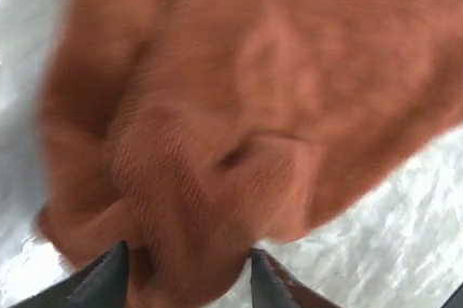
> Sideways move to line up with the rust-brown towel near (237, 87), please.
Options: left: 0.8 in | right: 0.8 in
right: 0.8 in
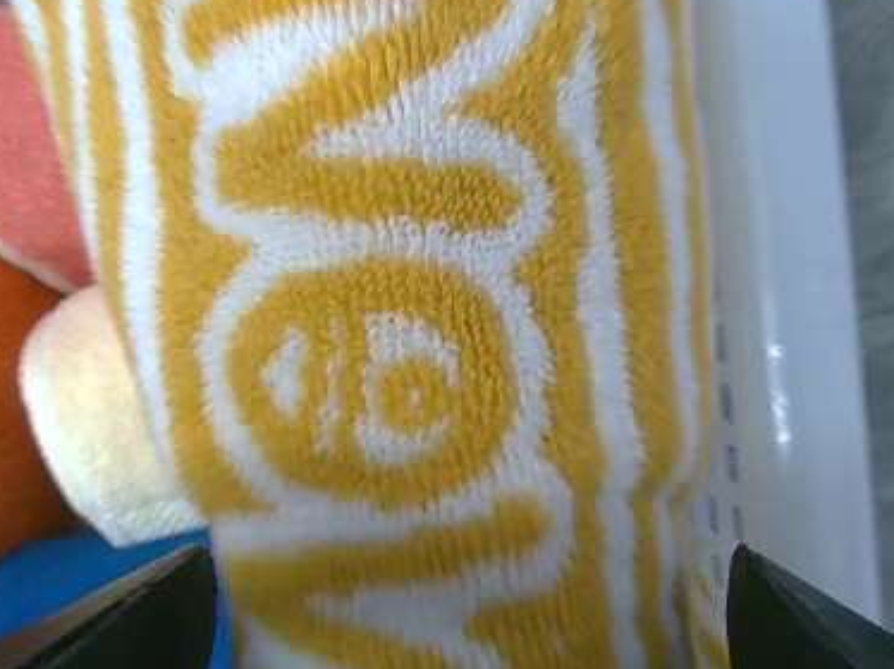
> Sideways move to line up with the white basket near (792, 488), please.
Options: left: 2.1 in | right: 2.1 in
right: 2.1 in
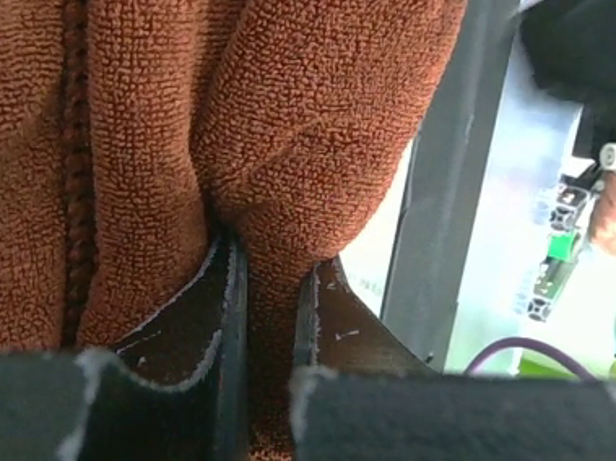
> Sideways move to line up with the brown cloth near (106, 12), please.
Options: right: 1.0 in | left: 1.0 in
left: 1.0 in
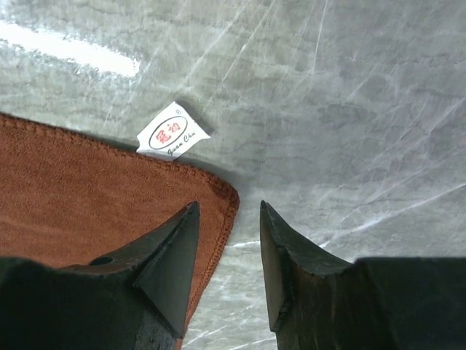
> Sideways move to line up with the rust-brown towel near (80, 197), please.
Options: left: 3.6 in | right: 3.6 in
left: 3.6 in
